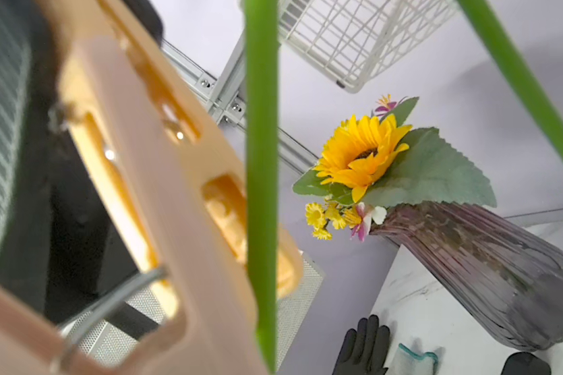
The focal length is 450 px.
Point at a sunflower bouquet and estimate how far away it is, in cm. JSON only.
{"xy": [389, 164], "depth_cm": 34.8}
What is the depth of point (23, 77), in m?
0.065
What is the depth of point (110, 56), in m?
0.061
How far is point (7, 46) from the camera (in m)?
0.064
